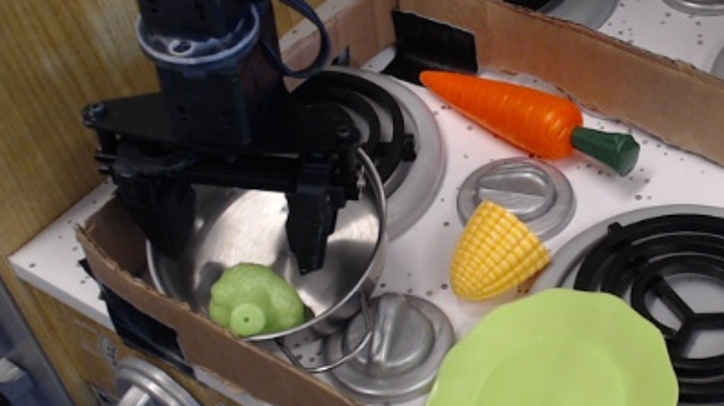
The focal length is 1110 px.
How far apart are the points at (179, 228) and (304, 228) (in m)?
0.062
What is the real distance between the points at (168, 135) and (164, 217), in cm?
4.3
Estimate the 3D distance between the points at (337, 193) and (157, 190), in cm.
6.8
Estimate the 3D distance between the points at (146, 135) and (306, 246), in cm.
7.1
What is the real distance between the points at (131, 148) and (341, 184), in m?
0.078
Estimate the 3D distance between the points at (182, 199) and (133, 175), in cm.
3.9
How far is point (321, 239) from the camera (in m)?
0.419
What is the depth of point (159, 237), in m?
0.430
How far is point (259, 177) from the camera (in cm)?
41.1
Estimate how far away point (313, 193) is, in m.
0.401
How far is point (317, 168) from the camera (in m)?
0.403
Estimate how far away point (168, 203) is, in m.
0.428
